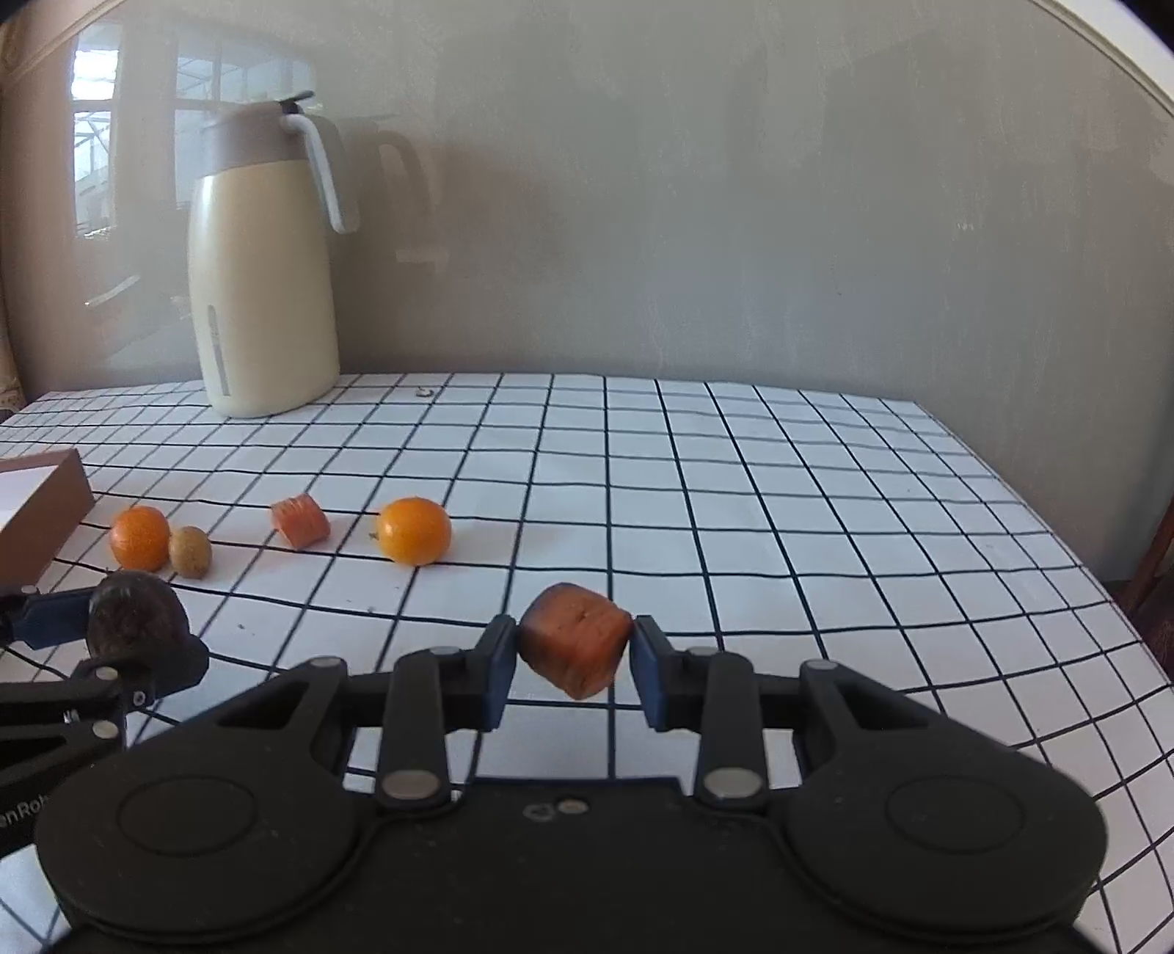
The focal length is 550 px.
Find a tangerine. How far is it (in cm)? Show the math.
Position in the image: (413, 528)
Edges: (413, 497), (413, 565)
Size in the image = 565 − 497 = 68 px
True size ≈ 3.2 cm
Depth = focal length × true size / size in the image = 550 × 3.2 / 68 = 25.9 cm
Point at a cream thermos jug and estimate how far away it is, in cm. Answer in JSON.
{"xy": [275, 164], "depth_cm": 32.3}
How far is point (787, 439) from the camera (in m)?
0.40
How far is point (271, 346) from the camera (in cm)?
38.5
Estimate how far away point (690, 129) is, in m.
0.39
